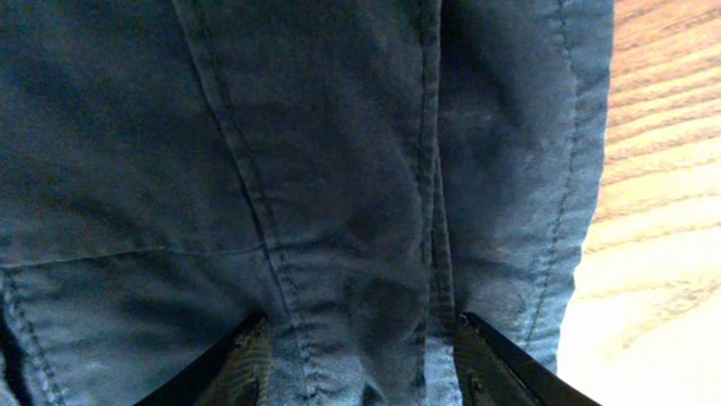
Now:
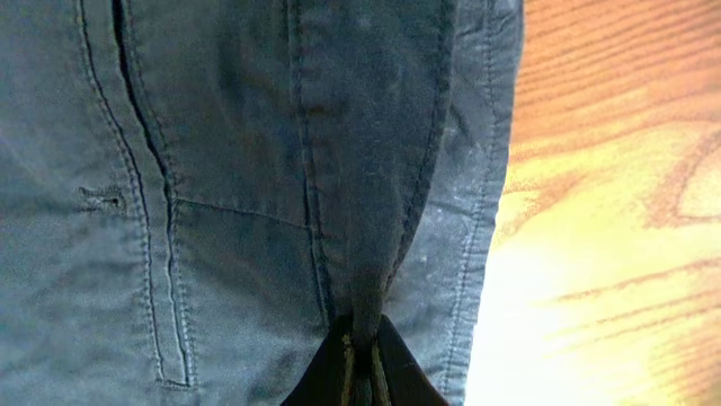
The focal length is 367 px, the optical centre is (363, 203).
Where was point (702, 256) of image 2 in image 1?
out of view
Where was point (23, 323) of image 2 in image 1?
out of view
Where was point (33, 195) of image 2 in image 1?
out of view
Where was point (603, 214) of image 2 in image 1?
out of view
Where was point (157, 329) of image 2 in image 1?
out of view
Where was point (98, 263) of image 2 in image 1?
out of view
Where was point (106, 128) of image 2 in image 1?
out of view
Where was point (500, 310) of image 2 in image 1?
out of view
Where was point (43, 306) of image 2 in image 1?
out of view
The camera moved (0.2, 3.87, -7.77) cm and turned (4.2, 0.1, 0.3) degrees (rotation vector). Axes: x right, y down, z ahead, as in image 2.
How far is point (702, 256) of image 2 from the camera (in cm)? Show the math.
In image 1: out of view, so can't triangulate
Estimated depth: about 19.4 cm
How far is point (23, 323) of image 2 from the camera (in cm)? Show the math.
In image 1: out of view, so can't triangulate
Estimated depth: about 16.7 cm
